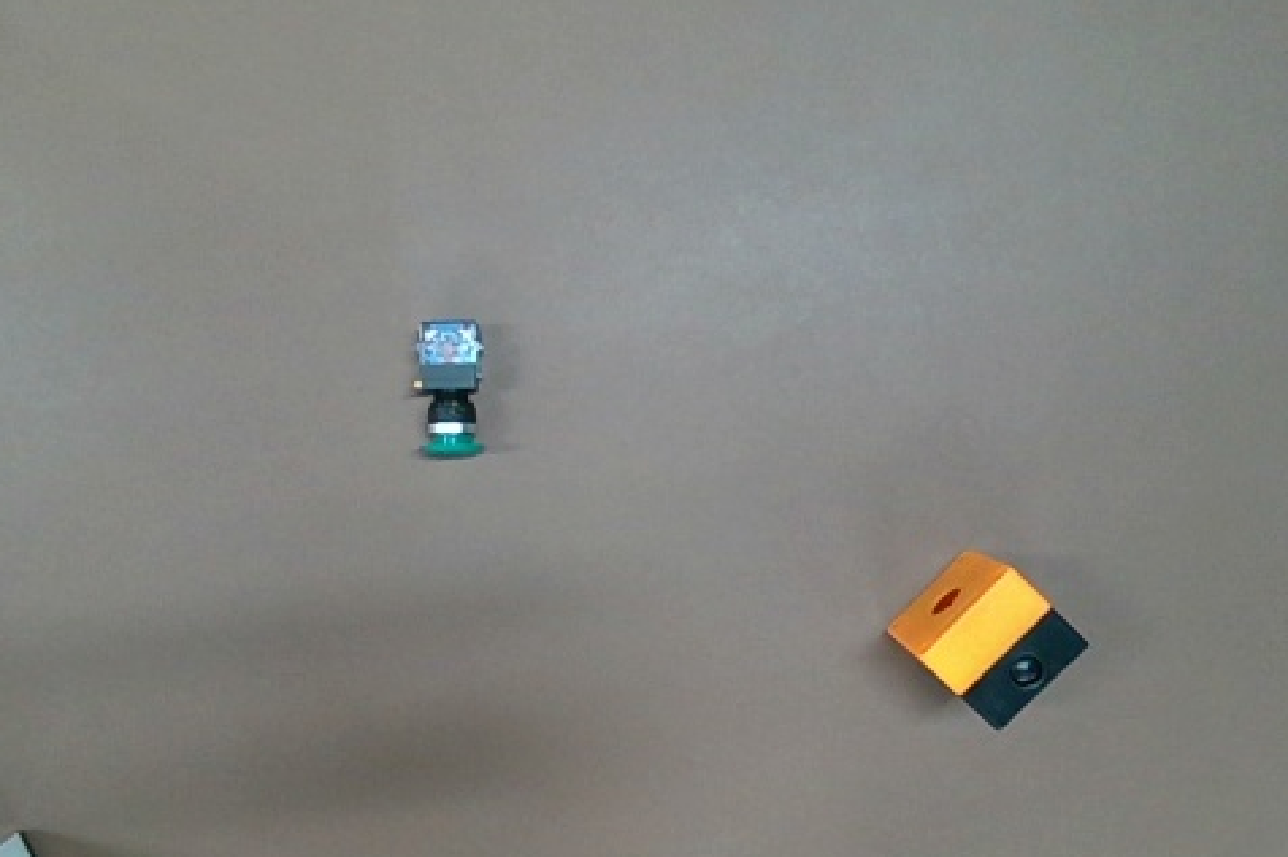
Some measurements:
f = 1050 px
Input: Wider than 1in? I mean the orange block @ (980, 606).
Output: Yes.
